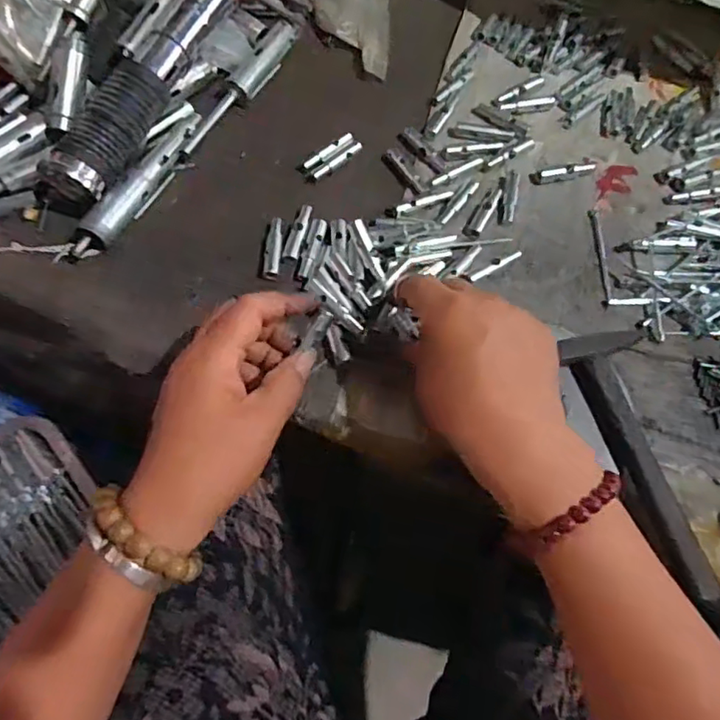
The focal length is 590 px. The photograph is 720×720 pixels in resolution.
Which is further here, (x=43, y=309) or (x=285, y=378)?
(x=43, y=309)

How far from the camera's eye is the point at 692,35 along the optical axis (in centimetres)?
55.2

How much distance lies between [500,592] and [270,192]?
36.8 cm

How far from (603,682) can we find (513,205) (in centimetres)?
33.8

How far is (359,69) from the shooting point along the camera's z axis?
0.532 m

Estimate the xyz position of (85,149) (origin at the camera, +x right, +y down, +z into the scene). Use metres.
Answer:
(-0.192, -0.148, 0.414)

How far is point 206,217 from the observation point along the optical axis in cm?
45.9

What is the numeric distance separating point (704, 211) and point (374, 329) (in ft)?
1.022

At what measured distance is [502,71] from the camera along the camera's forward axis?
1.739ft

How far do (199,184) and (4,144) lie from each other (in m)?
0.144

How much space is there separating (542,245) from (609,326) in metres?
0.086

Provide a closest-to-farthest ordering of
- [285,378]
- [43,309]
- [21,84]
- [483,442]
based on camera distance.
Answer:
1. [483,442]
2. [285,378]
3. [43,309]
4. [21,84]

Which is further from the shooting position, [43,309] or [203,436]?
[43,309]

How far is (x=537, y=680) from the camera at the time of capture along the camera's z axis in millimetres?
428

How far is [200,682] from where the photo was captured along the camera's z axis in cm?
44.0

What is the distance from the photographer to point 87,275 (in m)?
0.431

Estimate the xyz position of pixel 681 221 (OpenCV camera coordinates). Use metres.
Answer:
(0.267, -0.115, 0.470)

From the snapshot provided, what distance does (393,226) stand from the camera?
1.480 feet

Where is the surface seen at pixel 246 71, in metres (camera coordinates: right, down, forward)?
(-0.098, -0.250, 0.501)

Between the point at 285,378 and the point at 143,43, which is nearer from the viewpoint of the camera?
the point at 285,378

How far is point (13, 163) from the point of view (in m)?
0.448

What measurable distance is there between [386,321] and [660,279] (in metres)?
0.224

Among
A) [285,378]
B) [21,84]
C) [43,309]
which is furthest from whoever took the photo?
[21,84]
